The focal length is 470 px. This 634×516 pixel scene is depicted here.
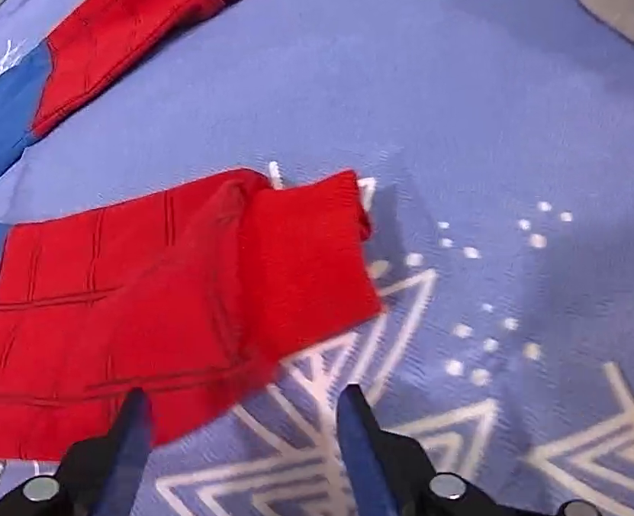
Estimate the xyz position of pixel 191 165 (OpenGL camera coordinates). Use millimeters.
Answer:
(-66, 50, -240)

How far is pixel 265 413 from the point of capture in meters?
0.146

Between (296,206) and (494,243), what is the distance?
7.6 centimetres

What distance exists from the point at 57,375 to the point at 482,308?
171 millimetres

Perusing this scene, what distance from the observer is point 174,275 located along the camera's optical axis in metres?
0.172

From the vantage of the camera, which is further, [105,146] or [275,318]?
[105,146]

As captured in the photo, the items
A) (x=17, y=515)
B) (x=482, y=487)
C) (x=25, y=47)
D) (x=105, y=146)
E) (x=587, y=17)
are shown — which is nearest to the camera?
(x=17, y=515)

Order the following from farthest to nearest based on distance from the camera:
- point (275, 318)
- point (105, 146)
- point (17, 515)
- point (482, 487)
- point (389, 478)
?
point (105, 146) → point (275, 318) → point (482, 487) → point (389, 478) → point (17, 515)

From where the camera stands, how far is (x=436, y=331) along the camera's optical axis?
147 mm

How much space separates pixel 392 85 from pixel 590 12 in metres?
0.138

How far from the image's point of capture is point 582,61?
0.196 meters

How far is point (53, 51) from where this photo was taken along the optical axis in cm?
37.3

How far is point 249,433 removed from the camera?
5.61 inches

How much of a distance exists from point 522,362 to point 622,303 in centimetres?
4.0

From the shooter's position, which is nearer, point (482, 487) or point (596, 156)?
point (482, 487)

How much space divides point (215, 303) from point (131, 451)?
7.5 centimetres

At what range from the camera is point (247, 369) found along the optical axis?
154 millimetres

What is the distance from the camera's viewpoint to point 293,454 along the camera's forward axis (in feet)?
0.437

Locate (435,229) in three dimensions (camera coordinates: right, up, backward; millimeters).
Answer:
(44, 11, -172)

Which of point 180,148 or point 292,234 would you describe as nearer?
point 292,234

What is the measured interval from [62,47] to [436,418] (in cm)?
44.1

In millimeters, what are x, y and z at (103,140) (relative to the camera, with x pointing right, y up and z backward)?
(-142, 81, -287)

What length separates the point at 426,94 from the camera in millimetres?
213
